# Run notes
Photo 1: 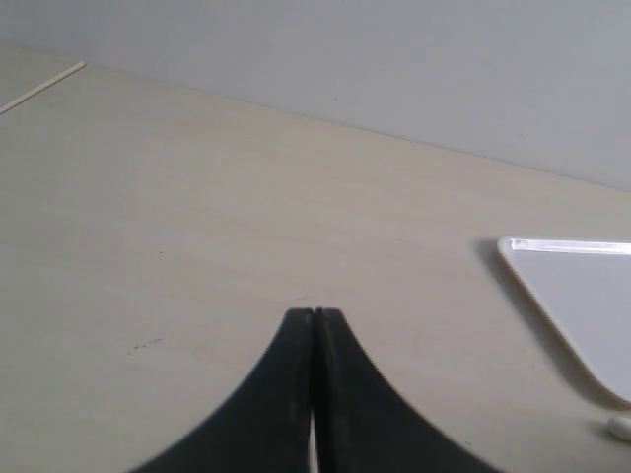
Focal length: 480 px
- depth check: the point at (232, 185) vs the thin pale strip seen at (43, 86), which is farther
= thin pale strip seen at (43, 86)
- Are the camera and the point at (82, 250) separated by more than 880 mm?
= No
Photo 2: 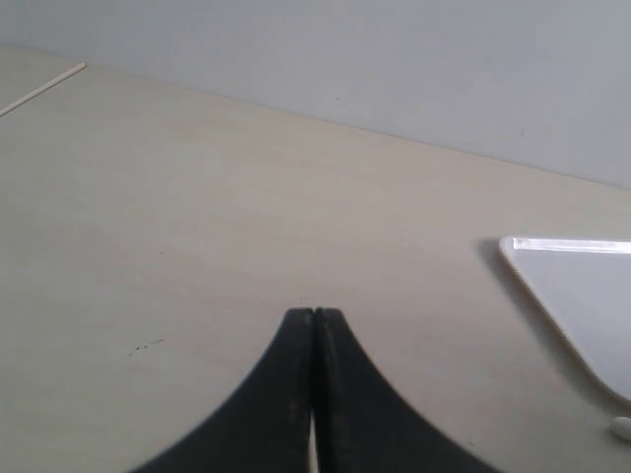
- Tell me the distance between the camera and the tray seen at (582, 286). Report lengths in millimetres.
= 459
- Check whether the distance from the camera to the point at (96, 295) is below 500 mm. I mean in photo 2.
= Yes
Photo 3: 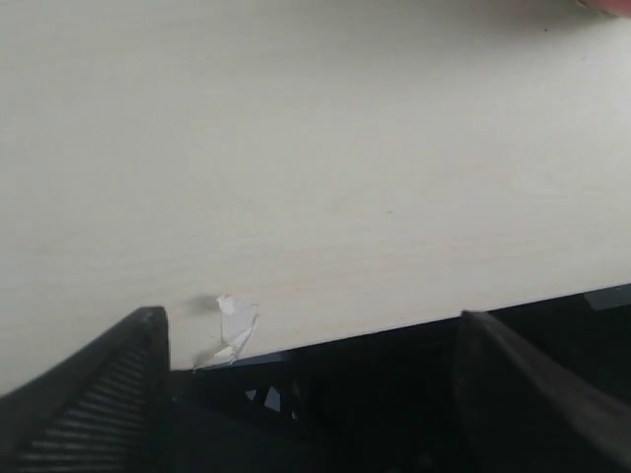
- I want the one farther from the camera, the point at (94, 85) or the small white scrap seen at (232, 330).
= small white scrap seen at (232, 330)
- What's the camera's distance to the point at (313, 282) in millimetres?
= 258
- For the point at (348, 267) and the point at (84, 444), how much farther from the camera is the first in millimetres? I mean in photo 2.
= 163
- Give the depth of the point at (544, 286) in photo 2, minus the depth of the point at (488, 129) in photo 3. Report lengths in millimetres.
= 202
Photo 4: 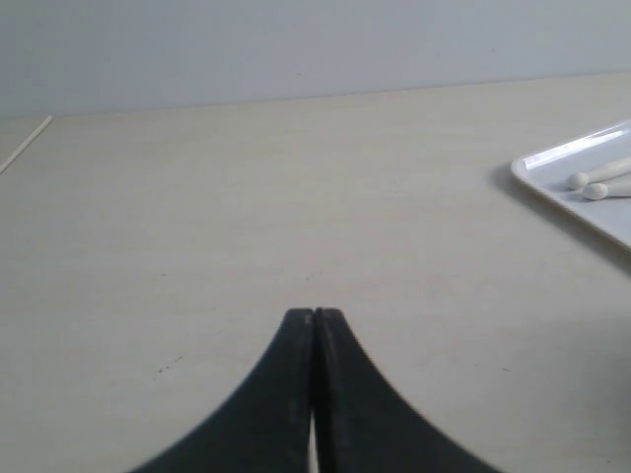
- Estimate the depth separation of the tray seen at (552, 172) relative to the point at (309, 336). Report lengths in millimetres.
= 368
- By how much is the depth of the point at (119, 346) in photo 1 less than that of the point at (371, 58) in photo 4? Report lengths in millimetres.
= 320
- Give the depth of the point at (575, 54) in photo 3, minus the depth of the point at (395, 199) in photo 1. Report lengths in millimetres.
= -294
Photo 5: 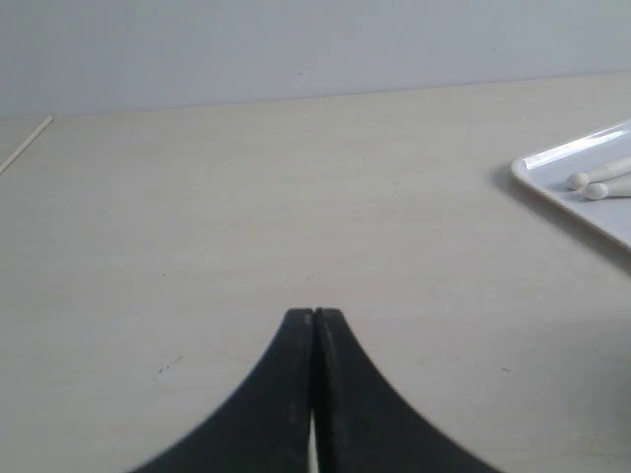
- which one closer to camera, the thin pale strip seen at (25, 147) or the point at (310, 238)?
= point at (310, 238)
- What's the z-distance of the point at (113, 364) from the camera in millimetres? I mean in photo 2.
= 305
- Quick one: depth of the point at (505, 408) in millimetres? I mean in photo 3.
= 94
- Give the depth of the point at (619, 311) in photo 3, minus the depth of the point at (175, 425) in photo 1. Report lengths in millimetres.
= 207
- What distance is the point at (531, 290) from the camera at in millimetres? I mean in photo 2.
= 433
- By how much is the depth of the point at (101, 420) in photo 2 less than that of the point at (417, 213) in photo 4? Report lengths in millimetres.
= 162
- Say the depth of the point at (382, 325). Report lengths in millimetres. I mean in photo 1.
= 375
